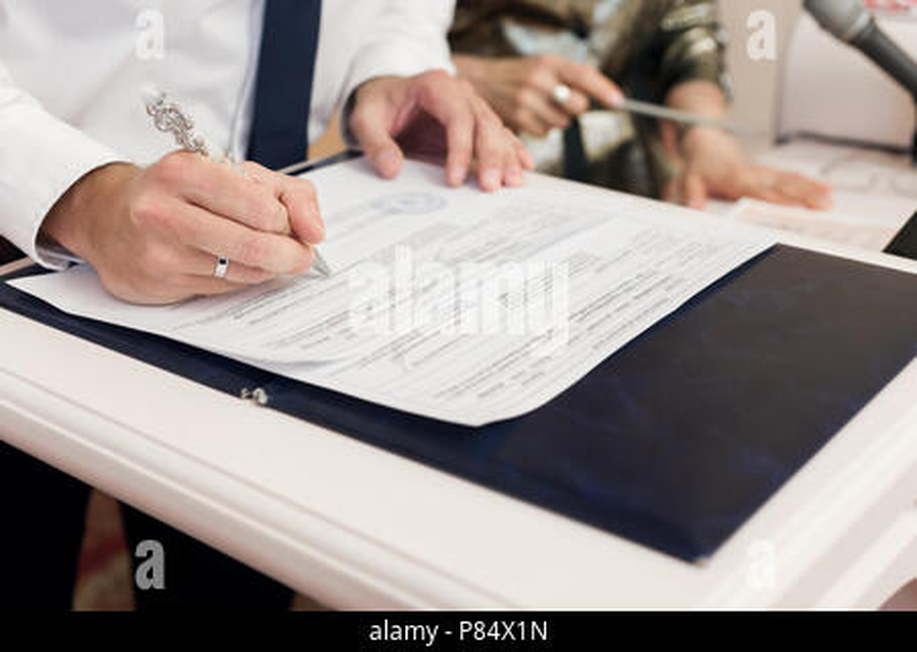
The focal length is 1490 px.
Q: Range to the silver pen at pixel (198, 145) (inches)? A rough figure will do. Answer in JSON.
A: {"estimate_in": 26}
Q: I'd like the distance from the camera to the document form at pixel (447, 290). Use inches. A rough figure will do. Answer in JSON.
A: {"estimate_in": 26}
Q: Where along the depth axis is the spot at (832, 487), counting from the camera (inches)? A rough figure will do. Answer in JSON.
A: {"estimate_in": 21}
Q: Give the depth of the spot at (294, 298) relative to the camera. Use inches. A rough figure will do. Answer in JSON.
A: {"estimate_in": 26}
Q: Report the depth value at the spot at (541, 335). Use inches. A rough figure will do. Answer in JSON.
A: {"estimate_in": 24}
Q: Estimate the real-world distance between the silver pen at pixel (198, 145) and the document form at pixel (447, 290). Use inches. A rough figure will do. Answer in JSON.
A: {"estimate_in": 5}
Q: I want to know how far the spot at (541, 335) is from the spot at (294, 298). Use inches. A rough figure will do. Answer in JSON.
A: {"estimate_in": 5}
